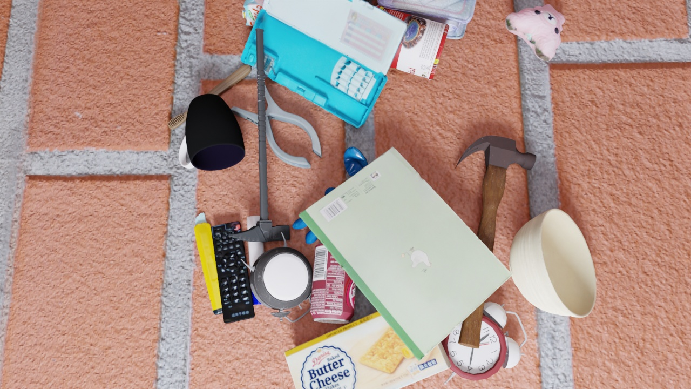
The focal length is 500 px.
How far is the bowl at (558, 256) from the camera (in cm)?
70.5
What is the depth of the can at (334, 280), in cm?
72.1
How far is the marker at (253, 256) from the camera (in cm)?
75.5
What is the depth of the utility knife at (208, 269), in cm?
76.1
